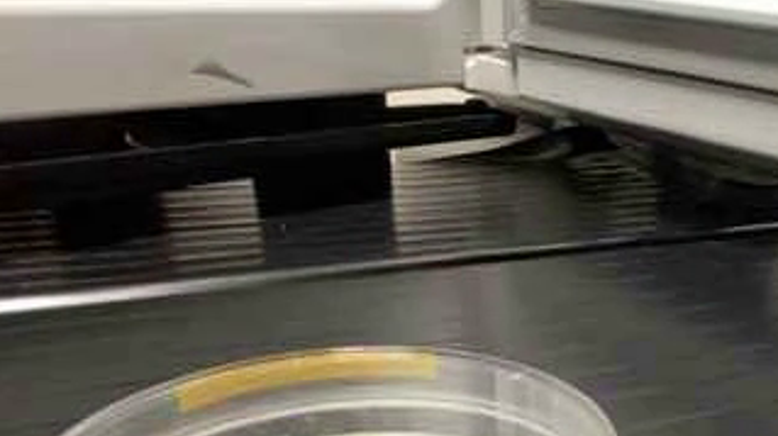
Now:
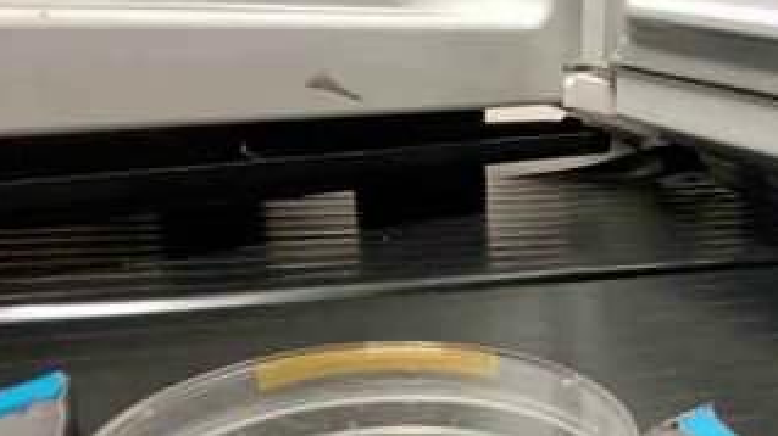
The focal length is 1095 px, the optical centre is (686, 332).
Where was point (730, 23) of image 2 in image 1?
[626, 0]
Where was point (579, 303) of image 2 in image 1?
[492, 284]
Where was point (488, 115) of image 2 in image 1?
[390, 99]
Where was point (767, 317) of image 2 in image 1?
[672, 292]
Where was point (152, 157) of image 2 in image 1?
[36, 152]
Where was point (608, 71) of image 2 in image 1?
[509, 52]
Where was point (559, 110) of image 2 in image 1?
[462, 93]
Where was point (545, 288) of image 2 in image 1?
[450, 272]
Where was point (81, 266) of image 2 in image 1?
out of view
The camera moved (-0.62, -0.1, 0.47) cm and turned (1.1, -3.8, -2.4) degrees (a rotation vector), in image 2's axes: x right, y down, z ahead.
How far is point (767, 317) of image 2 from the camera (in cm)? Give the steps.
Match in image 1: (672, 292)
Lens distortion: small
Corrected for the turn = (672, 292) rotated by (-1.1, 3.8, 2.4) degrees = (746, 314)
Disparity in x = 746 - 767 = -21 px
Pixels from centre = 746 - 686 = 60 px
Depth = (focal length * move right - pixels from centre * move ahead) / disparity = (1095 * (-0.62) - 60 * 0.47) / (-21) = (-678.9 - 28.2) / (-21) = -707.1 / (-21) = 33.7 cm
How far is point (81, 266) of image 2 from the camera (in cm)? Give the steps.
Match in image 1: out of view, so can't triangulate
Depth by eye ~ 34.4 cm
